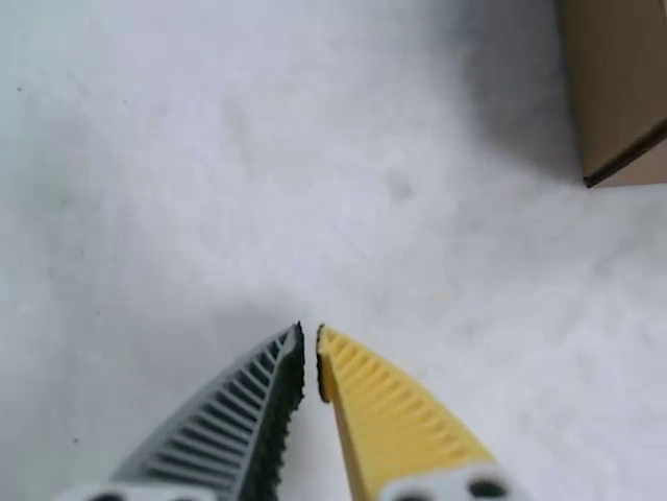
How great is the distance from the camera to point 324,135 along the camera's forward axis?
0.179 metres

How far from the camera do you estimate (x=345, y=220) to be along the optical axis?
17.5cm

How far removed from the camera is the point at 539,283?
167mm

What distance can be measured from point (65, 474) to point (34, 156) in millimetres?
121

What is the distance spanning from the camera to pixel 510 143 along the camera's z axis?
6.82 inches

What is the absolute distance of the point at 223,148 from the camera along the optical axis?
18.1 cm

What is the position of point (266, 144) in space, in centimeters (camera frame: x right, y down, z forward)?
(-2.2, -3.8, 17.6)

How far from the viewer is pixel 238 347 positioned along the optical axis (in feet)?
0.568

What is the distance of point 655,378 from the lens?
16.1cm

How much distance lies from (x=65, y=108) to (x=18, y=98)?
0.020m

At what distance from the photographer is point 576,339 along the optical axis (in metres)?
0.163

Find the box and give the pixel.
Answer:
[615, 94]

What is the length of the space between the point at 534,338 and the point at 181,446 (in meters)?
0.126

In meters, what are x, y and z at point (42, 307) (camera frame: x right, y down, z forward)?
(-0.108, 0.023, 0.180)

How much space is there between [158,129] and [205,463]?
137 mm
